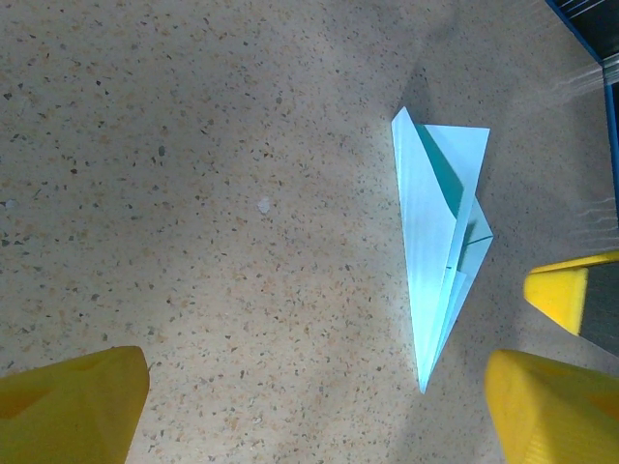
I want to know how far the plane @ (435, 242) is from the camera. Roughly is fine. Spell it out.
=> twenty-six centimetres
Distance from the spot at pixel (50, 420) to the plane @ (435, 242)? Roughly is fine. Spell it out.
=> twenty-four centimetres
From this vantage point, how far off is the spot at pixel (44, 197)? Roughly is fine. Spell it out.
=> sixteen centimetres
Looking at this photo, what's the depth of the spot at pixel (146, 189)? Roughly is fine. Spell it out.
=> nineteen centimetres
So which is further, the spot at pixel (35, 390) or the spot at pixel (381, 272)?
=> the spot at pixel (381, 272)
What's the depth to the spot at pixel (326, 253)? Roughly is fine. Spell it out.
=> twenty-five centimetres
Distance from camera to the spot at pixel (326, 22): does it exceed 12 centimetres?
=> yes
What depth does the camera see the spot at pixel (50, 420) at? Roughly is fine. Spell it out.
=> six centimetres
